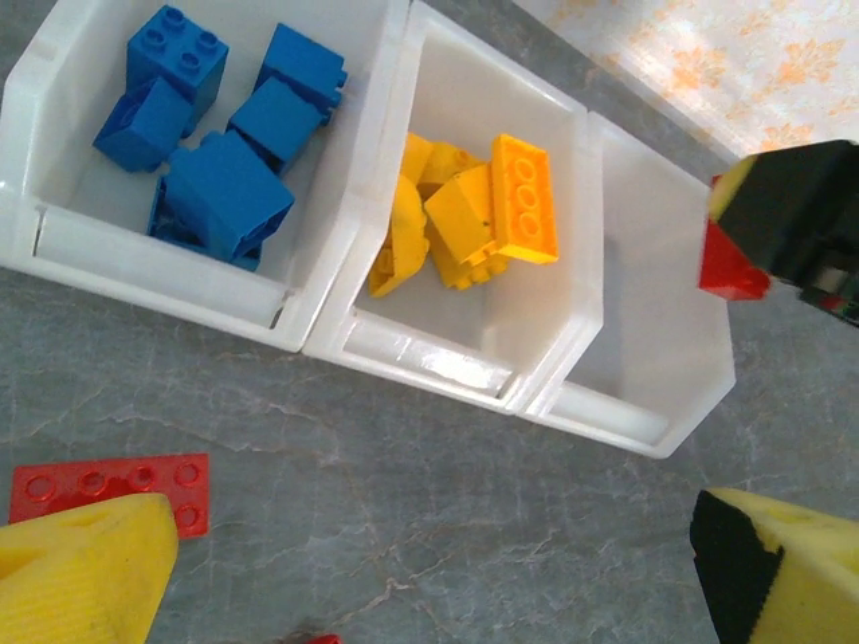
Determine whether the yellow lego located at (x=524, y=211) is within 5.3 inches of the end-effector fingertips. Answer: No.
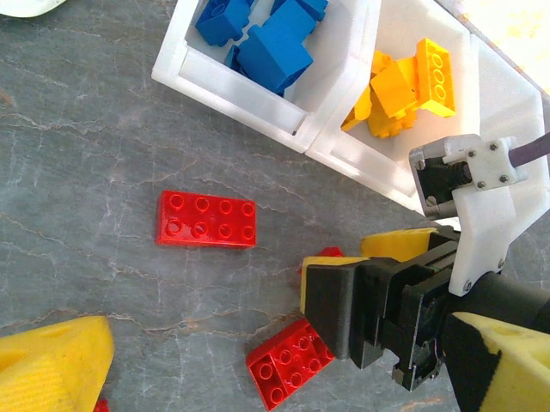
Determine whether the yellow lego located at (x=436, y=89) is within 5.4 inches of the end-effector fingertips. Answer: No.
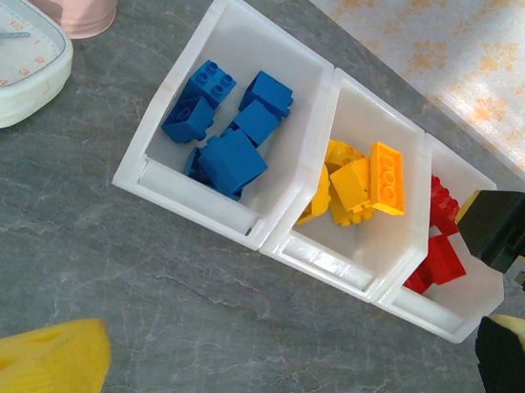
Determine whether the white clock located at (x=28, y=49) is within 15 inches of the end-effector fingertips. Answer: Yes.
